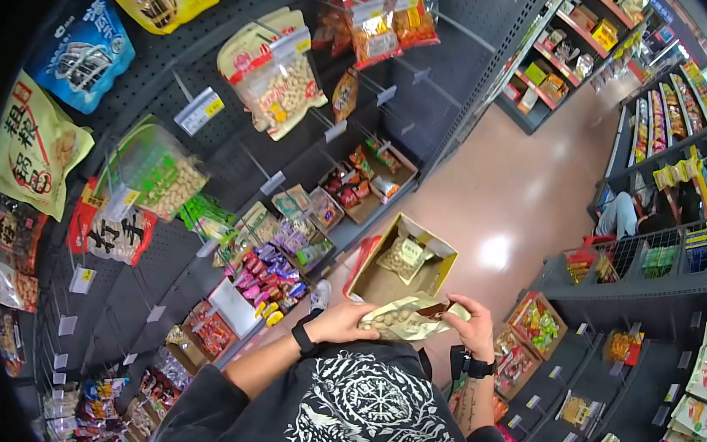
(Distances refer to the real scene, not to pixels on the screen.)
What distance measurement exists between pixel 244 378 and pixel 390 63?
3.778ft

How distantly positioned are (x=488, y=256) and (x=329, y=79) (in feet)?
4.815

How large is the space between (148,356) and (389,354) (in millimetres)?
1406

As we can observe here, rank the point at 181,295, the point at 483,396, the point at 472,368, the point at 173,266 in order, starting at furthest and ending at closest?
the point at 181,295
the point at 173,266
the point at 472,368
the point at 483,396

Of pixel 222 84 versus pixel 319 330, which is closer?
pixel 319 330

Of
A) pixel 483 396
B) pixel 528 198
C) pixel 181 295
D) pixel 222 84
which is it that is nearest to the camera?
pixel 483 396

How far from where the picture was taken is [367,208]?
4.412 ft

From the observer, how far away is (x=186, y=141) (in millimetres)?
508

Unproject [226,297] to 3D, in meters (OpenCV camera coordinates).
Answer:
(-0.700, 0.398, 1.243)

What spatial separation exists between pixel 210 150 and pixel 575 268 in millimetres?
1950

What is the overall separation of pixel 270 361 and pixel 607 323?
146.5 cm

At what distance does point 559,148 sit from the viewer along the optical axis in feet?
5.102

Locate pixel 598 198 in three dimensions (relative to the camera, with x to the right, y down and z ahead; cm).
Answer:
(207.5, -23.7, 145.9)

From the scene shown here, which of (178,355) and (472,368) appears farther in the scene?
(178,355)

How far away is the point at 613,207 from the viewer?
46.29 inches

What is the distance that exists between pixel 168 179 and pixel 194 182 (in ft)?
0.243

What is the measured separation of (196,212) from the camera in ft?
1.894

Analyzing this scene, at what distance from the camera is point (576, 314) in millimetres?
988

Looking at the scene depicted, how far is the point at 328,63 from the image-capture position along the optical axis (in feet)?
1.893

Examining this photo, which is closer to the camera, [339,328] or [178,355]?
[339,328]

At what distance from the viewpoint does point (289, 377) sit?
374mm

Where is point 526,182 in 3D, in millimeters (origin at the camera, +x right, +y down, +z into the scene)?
(1396, -340, 1761)

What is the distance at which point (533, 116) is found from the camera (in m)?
1.571
